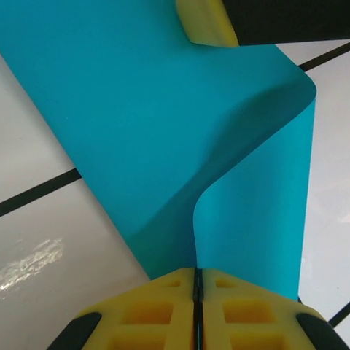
Side of the sheet at pixel (145, 117) with respect to the end effector: left or right? Relative to my fingers, the sheet at pixel (145, 117) is on my left.
Would a 6 centimeters advance of the TCP along its approach vector fall short of the sheet at pixel (145, 117)? Write 1 for yes and 0 for no. 0
How much higher or lower than the tool line is the sheet at pixel (145, 117), as seen by the wrist camera? In the tool frame, the up-or-down offset from the tool line to the sheet at pixel (145, 117) is 4.5 centimeters up.
